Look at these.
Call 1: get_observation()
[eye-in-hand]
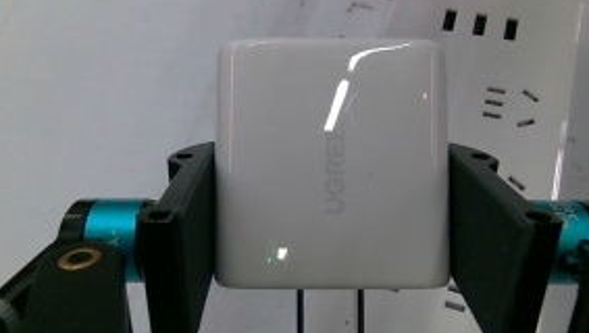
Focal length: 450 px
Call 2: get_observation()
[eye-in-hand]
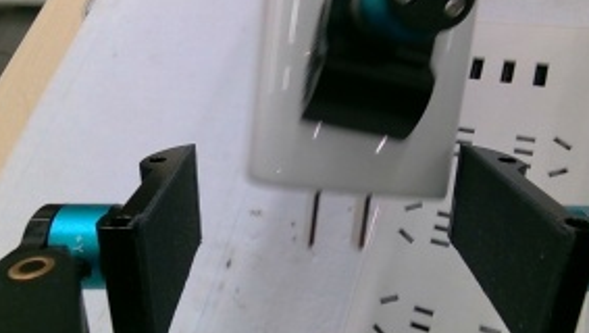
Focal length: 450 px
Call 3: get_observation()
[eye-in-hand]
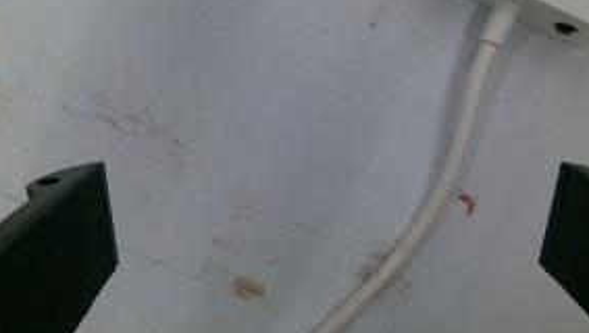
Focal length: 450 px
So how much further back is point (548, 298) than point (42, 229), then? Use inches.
With point (42, 229) set to zero depth, point (548, 298) sits at 5.6 inches.
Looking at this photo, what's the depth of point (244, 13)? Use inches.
Point (244, 13) lies at roughly 7.9 inches from the camera.
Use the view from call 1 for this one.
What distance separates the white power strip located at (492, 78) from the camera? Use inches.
By my estimate, the white power strip located at (492, 78) is 8.1 inches from the camera.
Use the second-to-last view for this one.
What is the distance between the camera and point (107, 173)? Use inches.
The range from the camera to point (107, 173) is 11.9 inches.
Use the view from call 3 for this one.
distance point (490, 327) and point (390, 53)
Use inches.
The direct distance between point (490, 327) and point (390, 53) works out to 5.5 inches.
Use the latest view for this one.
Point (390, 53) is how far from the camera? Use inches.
Point (390, 53) is at a depth of 8.0 inches.
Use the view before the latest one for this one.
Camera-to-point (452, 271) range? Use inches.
In camera coordinates, point (452, 271) has a depth of 7.3 inches.
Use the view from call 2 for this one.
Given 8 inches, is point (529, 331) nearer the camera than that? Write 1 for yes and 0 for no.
1
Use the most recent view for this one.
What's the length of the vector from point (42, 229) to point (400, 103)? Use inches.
From point (42, 229) to point (400, 103) it is 6.5 inches.
